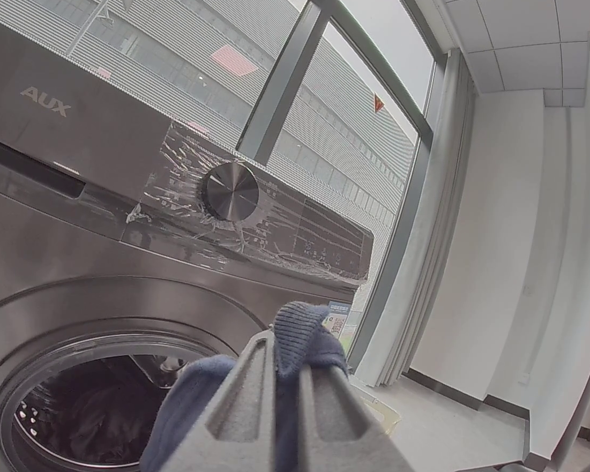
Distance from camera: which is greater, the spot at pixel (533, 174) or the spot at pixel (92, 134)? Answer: The spot at pixel (533, 174) is further.
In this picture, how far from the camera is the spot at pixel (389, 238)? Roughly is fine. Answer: The spot at pixel (389, 238) sits about 7 feet away.
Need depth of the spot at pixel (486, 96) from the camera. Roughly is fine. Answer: Close to 8 feet.
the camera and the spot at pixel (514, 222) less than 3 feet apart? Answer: no
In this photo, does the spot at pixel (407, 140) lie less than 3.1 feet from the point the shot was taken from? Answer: no
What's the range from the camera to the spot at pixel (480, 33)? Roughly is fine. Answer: 6 feet from the camera.
